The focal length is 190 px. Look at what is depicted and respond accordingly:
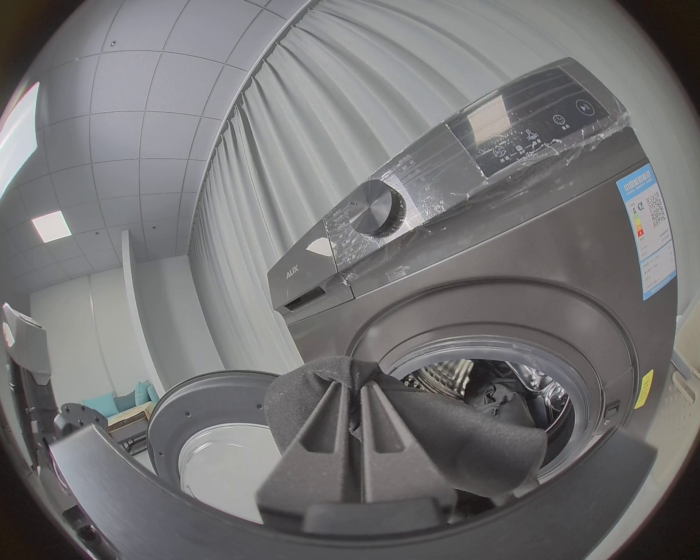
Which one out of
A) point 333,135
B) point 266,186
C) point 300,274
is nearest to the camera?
point 300,274

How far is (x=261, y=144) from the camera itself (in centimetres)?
112.5

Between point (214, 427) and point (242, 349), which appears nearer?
point (214, 427)

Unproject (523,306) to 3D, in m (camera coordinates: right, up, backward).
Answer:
(0.161, -0.026, -0.138)

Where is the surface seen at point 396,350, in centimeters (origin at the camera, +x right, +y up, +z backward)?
(6.1, -9.5, -24.0)

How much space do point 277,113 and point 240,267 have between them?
130.6 centimetres

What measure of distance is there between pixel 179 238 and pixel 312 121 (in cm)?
382.5

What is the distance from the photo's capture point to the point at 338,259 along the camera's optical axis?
0.241 metres

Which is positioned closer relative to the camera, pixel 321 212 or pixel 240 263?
pixel 321 212

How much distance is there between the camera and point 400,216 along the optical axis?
0.181 m

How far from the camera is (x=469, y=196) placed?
0.137m

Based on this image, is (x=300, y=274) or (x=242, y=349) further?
(x=242, y=349)

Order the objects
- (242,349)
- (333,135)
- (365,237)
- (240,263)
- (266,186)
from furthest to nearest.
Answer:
(242,349)
(240,263)
(266,186)
(333,135)
(365,237)

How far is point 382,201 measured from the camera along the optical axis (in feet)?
0.595

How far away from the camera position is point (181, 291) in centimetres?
311.1

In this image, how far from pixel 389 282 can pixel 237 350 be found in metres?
2.679

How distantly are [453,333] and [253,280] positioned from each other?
1568 mm

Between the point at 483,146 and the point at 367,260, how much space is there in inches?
6.46

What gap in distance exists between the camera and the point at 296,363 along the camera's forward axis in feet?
4.335

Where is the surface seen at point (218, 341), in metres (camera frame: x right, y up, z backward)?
(-2.357, -1.110, -2.848)

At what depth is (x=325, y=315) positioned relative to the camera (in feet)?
0.966

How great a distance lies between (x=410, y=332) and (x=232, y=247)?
1.922 meters

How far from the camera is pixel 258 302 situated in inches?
58.26
